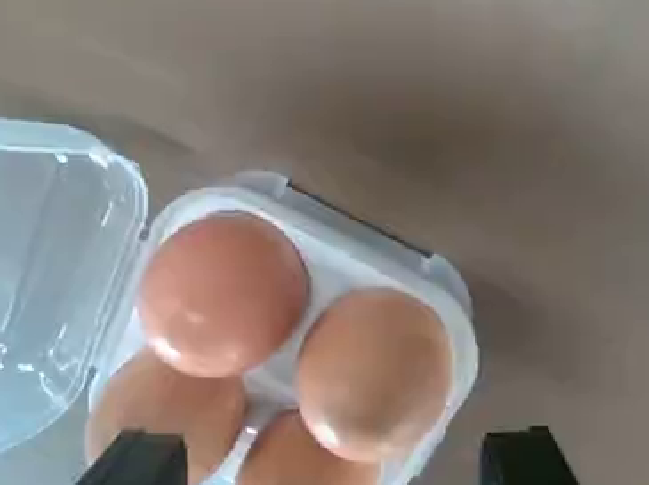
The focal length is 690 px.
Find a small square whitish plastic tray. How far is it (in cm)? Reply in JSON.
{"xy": [347, 254], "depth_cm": 19.4}
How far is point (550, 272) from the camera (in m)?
0.22
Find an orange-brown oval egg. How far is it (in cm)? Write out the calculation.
Pixel: (150, 397)
Opposite edges: (100, 399), (234, 442)
Apparent size = √((234 - 100)² + (442 - 399)²) = 141 px
Actual size ≈ 4.0 cm
Distance from the camera = focal length · actual size / apparent size = 690 · 4.0 / 141 = 19.6 cm
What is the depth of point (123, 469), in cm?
11.6
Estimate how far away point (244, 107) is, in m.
0.22
